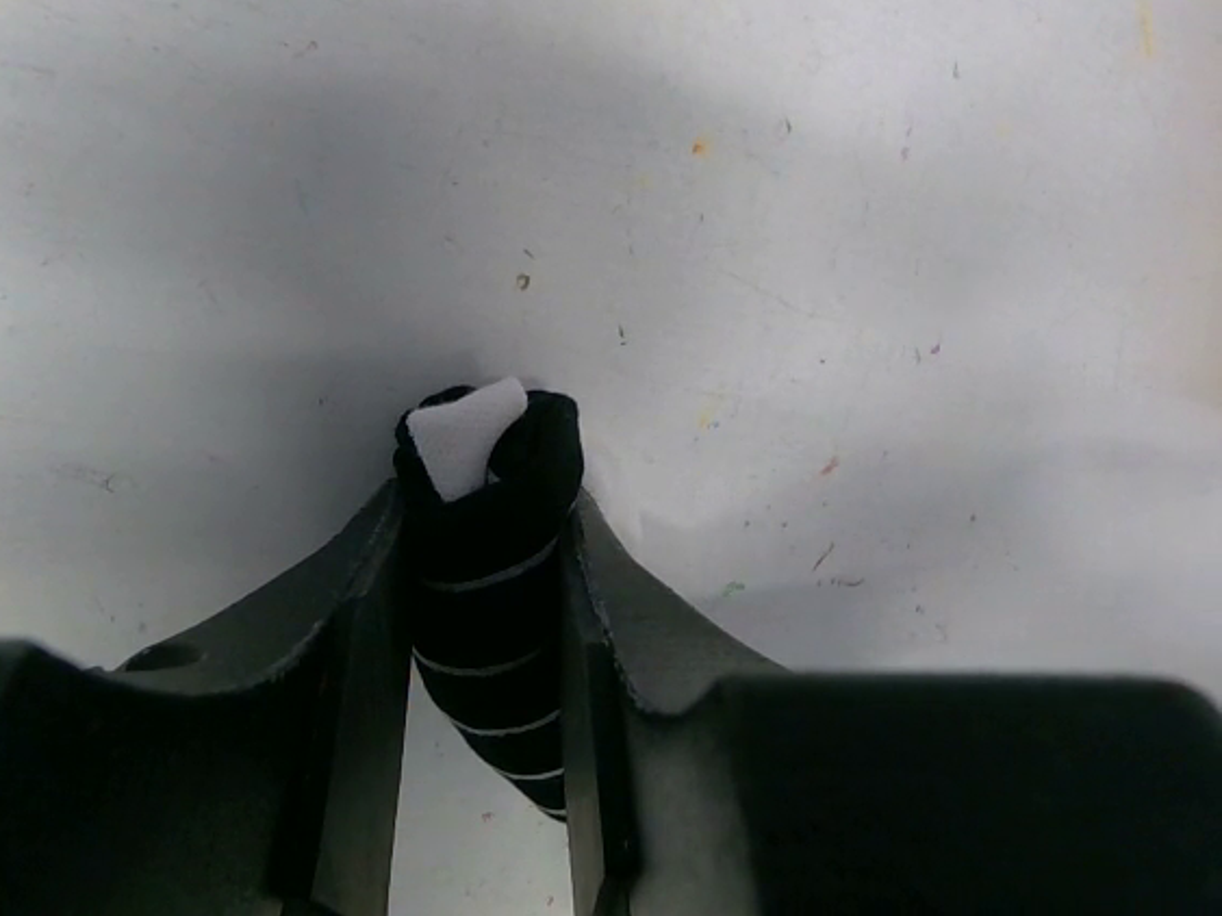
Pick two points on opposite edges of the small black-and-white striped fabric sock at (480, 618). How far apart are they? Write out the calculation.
True size ≈ 6.4 cm
Edge pixels: (473, 749), (493, 385)
Apparent size = sqrt((493 - 473)^2 + (749 - 385)^2) = 365 px
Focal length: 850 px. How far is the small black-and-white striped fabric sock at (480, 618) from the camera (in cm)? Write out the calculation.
Distance from the camera = focal length * true size / apparent size = 850 * 6.4 / 365 = 14.9 cm
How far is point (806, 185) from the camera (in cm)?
17.7
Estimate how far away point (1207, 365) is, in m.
0.289
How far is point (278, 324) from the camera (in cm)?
13.5
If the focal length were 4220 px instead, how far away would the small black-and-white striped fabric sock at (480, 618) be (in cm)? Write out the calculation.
Distance from the camera = focal length * true size / apparent size = 4220 * 6.4 / 365 = 74.0 cm
